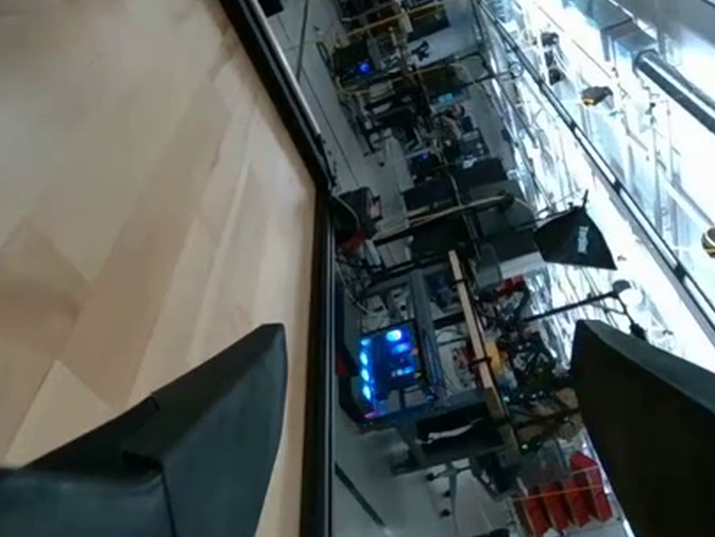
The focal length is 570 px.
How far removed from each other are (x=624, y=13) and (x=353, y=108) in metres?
2.290

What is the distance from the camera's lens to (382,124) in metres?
4.791

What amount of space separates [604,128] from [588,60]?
57.7 centimetres

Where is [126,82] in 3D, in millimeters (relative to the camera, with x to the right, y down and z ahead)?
(-161, -129, 400)

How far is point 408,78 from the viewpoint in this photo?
4728 mm

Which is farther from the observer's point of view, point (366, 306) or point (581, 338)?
point (366, 306)

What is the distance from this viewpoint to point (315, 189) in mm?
819

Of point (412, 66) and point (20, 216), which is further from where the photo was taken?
point (412, 66)

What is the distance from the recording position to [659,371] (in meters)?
0.081

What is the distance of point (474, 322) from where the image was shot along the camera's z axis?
3.239 metres

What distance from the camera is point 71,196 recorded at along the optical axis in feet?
1.006

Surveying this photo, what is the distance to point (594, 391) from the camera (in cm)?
9.7

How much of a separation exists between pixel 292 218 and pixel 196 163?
217mm

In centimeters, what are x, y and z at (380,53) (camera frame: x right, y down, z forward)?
(18.7, -175.5, 470.5)

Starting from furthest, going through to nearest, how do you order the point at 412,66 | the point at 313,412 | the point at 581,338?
the point at 412,66 > the point at 313,412 > the point at 581,338

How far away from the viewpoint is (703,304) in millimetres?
4018

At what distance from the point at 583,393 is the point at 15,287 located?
0.242 metres

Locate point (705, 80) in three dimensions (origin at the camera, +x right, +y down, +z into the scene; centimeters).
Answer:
(233.0, -126.0, 381.1)

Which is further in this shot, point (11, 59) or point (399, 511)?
point (399, 511)

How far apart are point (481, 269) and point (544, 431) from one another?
100.3 centimetres

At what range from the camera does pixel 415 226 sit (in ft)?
12.302

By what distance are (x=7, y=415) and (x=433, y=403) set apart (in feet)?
10.559

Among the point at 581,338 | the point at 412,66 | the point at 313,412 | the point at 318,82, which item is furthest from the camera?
the point at 412,66
